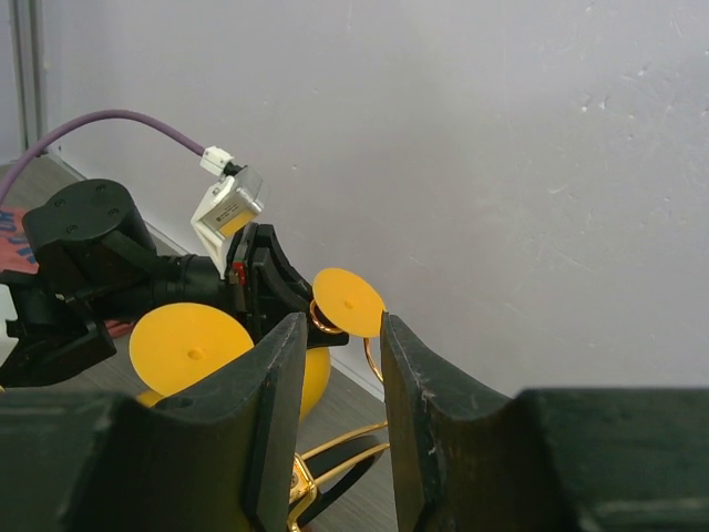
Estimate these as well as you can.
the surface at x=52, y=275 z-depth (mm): 290
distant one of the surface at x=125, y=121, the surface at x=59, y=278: surface at x=125, y=121
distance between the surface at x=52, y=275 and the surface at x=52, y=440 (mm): 313
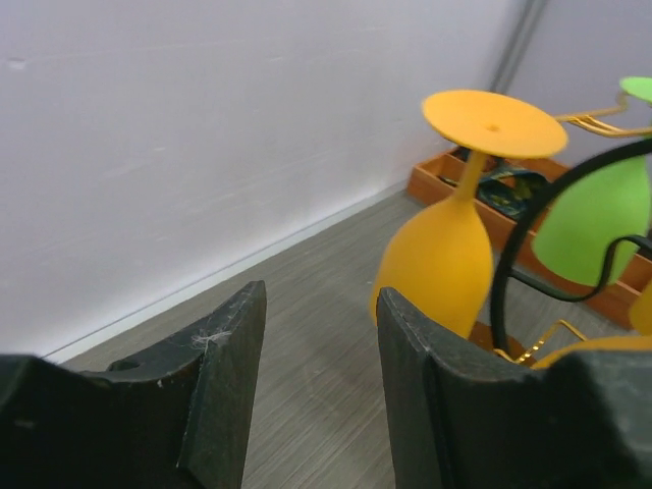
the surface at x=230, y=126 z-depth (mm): 366
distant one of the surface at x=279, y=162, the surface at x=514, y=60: surface at x=514, y=60
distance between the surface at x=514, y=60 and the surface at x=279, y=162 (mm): 503
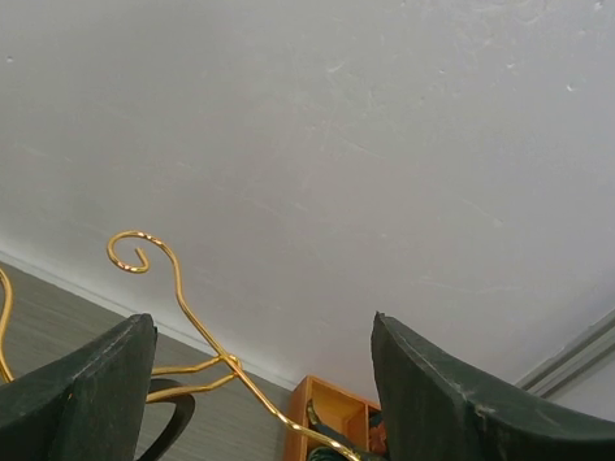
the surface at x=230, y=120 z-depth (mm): 509
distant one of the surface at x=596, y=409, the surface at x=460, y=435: surface at x=596, y=409
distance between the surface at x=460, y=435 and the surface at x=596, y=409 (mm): 609
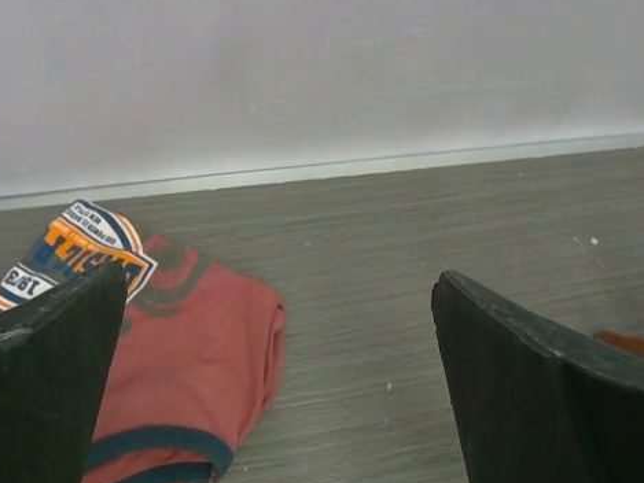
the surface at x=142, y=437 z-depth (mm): 373
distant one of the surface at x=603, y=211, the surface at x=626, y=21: surface at x=603, y=211
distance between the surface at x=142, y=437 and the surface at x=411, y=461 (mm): 203
